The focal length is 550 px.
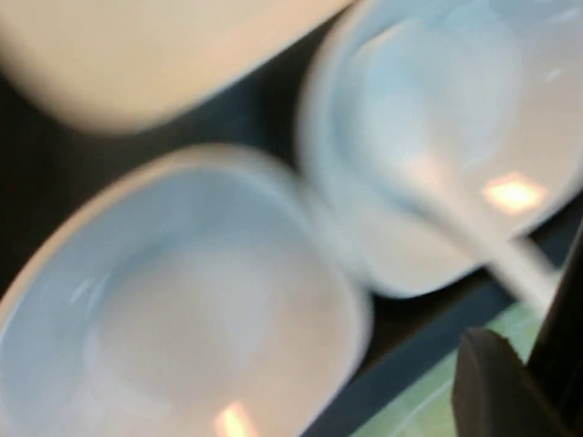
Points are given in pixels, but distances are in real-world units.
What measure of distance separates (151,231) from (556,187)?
0.555 feet

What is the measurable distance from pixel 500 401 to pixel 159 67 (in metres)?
0.13

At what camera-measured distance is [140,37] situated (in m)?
0.17

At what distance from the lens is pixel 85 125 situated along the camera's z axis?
0.17 m

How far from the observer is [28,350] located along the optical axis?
18.7cm

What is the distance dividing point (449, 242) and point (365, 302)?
0.04 metres

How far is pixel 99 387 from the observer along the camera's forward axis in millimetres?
204

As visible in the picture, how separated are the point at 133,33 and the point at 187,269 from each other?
8.3 cm

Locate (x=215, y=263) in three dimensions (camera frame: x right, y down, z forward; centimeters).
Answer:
(-2.8, 1.7, 20.6)

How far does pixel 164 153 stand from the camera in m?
0.18

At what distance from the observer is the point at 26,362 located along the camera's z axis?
188mm

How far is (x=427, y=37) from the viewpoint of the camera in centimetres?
19.3

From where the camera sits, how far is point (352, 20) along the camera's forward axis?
181 mm

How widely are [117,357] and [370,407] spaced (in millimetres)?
107

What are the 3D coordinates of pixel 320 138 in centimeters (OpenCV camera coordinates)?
(1.0, -2.8, 19.5)

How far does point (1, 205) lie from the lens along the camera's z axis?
6.76 inches

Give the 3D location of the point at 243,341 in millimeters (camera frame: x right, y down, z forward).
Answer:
(-19, 49, 220)

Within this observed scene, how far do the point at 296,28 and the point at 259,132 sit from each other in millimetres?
35
